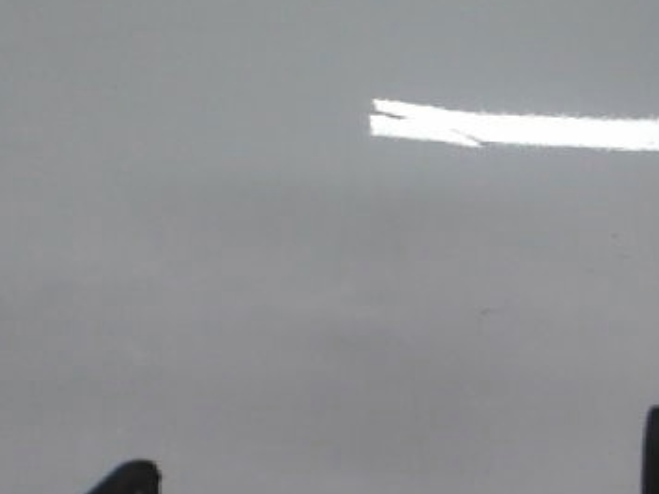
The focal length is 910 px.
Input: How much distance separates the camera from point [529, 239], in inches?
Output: 13.2 in
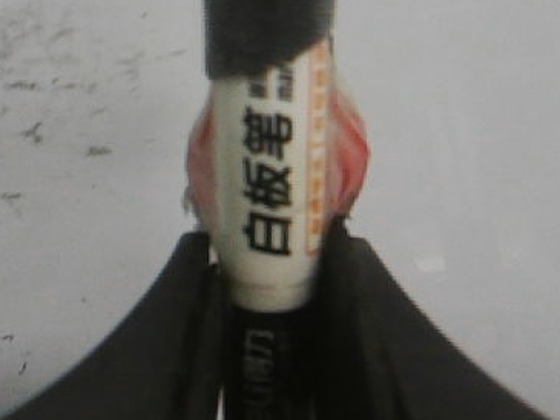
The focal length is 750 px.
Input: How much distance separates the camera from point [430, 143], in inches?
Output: 10.2 in
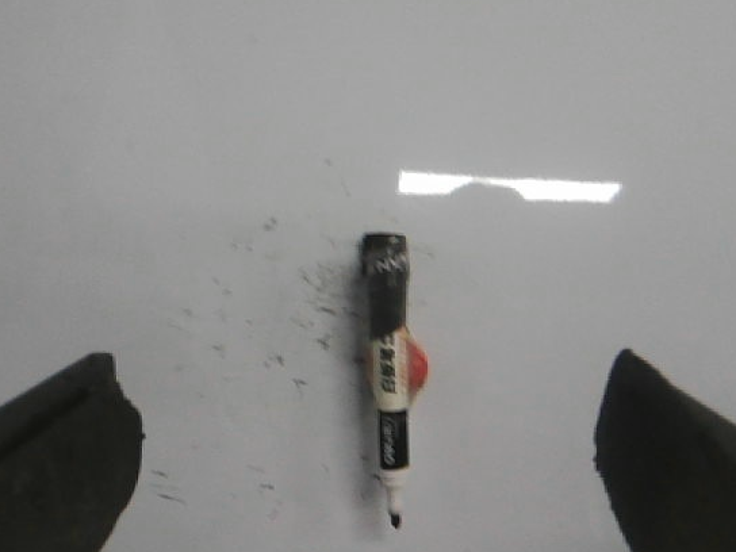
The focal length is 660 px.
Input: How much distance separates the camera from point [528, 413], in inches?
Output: 13.1 in
